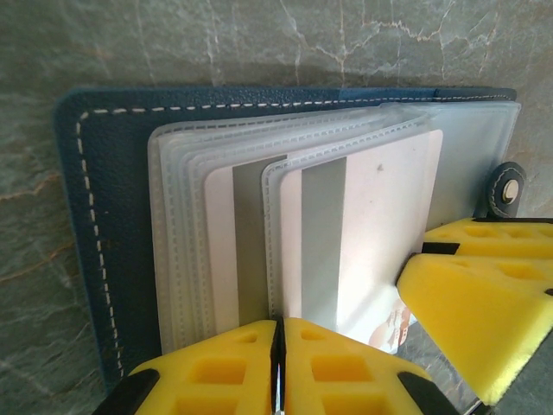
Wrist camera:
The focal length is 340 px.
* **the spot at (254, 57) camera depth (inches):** 2.8
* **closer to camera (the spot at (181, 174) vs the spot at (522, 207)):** spot at (181, 174)
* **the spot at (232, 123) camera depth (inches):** 2.8
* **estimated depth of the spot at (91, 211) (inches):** 2.4
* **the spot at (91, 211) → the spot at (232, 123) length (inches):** 1.3
